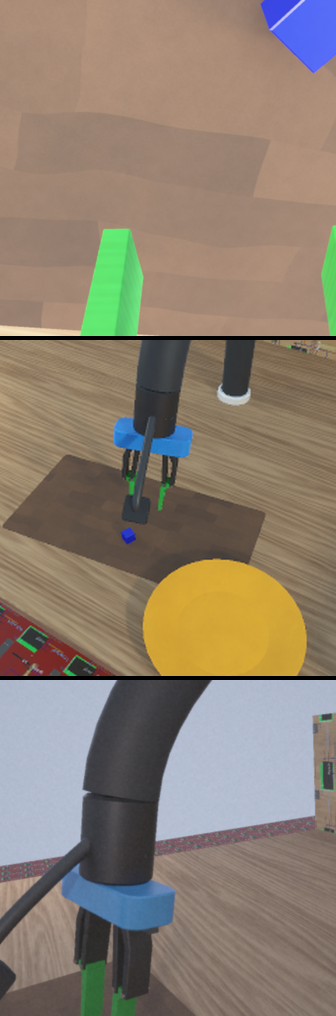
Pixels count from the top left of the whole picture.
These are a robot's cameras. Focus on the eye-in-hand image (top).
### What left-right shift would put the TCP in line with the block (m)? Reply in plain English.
Around 0.023 m to the right.

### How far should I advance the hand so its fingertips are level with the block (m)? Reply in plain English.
About 0.052 m, forward only.

